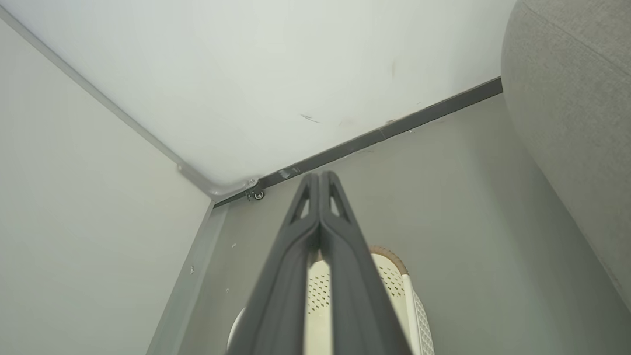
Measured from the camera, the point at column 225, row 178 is 107.1 centimeters away.
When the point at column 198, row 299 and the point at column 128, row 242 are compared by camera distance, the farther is the point at column 198, row 299.
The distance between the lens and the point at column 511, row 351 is 42.9 centimeters.
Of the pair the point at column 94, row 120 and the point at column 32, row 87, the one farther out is the point at column 94, row 120.
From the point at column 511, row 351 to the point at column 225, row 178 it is 93.3 centimeters.
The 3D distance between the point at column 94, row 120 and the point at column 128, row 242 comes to 36.5 centimeters.
